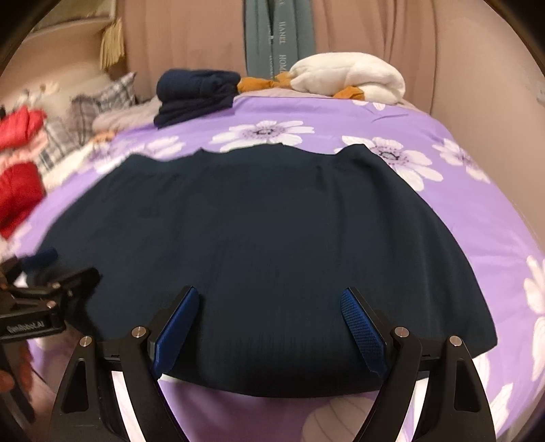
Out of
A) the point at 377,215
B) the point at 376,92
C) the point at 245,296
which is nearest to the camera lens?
the point at 245,296

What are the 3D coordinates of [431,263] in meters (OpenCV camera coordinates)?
(0.116, 0.022, 0.120)

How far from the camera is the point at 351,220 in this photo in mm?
165

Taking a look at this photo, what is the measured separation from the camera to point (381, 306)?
107mm

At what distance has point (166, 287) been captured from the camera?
0.126 m

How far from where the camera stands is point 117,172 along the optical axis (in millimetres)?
288

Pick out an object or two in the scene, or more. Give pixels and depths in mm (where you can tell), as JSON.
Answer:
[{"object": "large dark navy garment", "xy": [266, 224], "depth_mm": 166}, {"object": "purple flowered bedcover", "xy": [477, 211]}]

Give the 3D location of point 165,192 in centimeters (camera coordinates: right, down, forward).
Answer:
(-12.9, -5.0, 22.8)

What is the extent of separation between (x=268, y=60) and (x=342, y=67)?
72.7cm

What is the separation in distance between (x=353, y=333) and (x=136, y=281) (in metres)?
0.146

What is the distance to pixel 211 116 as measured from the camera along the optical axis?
0.601 meters

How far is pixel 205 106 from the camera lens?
58.4cm

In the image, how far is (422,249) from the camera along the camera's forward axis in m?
0.127

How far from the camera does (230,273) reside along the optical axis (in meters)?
0.134

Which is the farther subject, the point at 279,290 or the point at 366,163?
the point at 366,163

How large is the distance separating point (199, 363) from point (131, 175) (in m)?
0.315

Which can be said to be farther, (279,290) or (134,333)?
(279,290)
